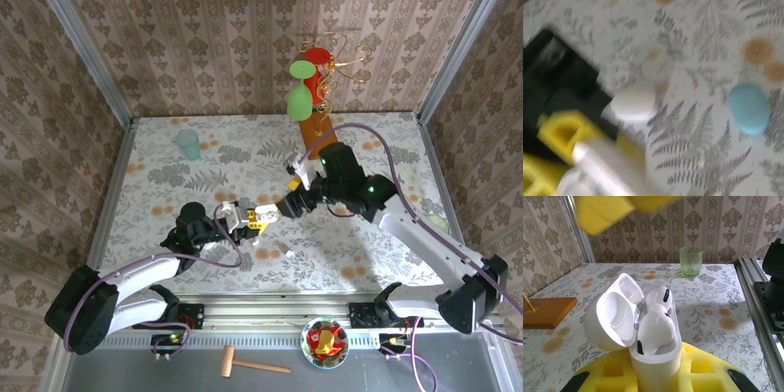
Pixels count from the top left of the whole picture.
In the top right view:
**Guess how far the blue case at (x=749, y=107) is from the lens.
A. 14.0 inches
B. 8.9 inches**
A

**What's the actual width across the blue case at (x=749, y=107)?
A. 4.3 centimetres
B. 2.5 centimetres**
A

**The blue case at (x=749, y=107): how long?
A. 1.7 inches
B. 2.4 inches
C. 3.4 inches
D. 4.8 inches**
B

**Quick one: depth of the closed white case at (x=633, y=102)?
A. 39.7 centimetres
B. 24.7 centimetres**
A

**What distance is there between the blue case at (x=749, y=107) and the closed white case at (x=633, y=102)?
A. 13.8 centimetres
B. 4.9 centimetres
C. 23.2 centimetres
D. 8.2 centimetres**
A

